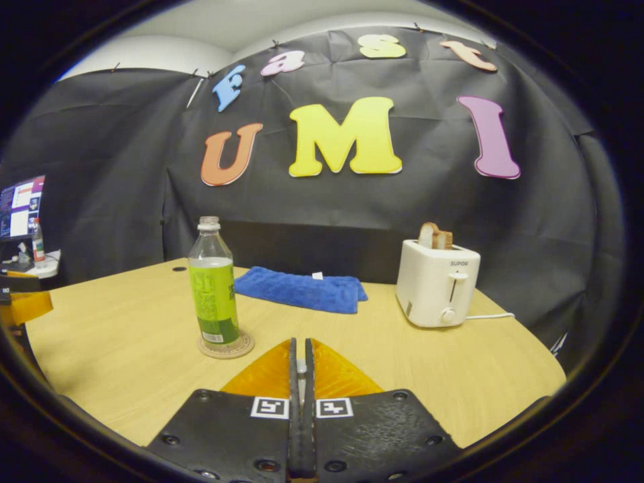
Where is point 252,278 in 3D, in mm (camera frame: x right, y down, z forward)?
(-197, 116, 602)

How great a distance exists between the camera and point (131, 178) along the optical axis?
78.3 centimetres

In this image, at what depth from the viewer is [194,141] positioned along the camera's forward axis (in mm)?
972

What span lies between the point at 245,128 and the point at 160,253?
85.6 centimetres

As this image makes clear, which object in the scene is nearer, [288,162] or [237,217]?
[288,162]

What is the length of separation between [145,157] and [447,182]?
4.597ft

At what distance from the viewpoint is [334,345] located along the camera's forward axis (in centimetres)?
30.6

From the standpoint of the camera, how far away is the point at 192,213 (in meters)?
0.96

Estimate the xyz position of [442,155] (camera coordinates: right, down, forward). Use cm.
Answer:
(36.2, -29.5, 54.4)

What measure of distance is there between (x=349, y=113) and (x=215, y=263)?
28.30 inches

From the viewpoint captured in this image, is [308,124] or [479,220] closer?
[479,220]

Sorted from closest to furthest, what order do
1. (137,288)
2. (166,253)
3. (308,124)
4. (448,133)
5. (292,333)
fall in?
(292,333)
(137,288)
(448,133)
(308,124)
(166,253)

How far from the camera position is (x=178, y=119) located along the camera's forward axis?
97.3 centimetres

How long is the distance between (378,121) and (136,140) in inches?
48.08

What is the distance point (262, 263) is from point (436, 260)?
25.22 inches

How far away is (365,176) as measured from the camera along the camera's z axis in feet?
2.16

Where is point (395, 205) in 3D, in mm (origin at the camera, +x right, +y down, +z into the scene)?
(221, -125, 630)

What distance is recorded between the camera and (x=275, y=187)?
0.78 metres

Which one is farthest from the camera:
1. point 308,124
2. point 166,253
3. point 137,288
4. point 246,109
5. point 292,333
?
point 166,253

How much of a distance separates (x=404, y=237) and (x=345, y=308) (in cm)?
31.7

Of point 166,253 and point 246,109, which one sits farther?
point 166,253

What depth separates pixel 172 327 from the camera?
0.29 meters

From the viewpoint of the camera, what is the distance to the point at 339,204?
699 millimetres
